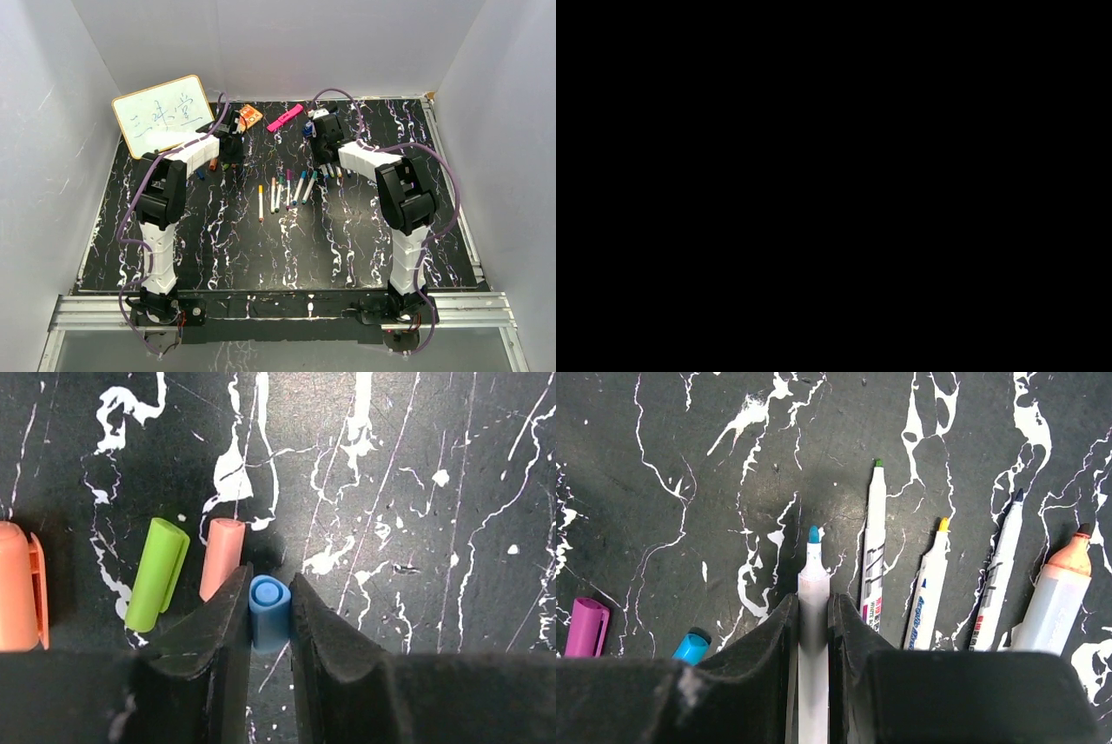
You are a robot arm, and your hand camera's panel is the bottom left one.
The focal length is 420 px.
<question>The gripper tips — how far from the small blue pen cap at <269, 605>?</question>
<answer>About 25 millimeters straight-line.</answer>
